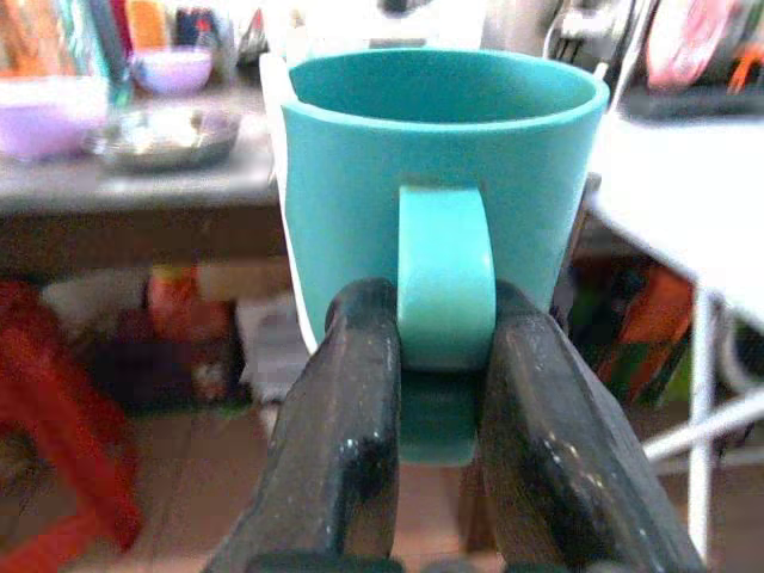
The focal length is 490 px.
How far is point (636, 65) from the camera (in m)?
0.750
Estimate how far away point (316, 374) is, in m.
0.065
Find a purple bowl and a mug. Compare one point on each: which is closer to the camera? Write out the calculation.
Purple bowl: at (168, 71), depth: about 84.0 cm
Mug: at (431, 166), depth: about 8.1 cm
Compare the depths: 8.1 < 84.0
Closer to the camera: mug
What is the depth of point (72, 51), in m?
0.690
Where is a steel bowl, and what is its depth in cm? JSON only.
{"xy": [149, 152], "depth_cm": 45.9}
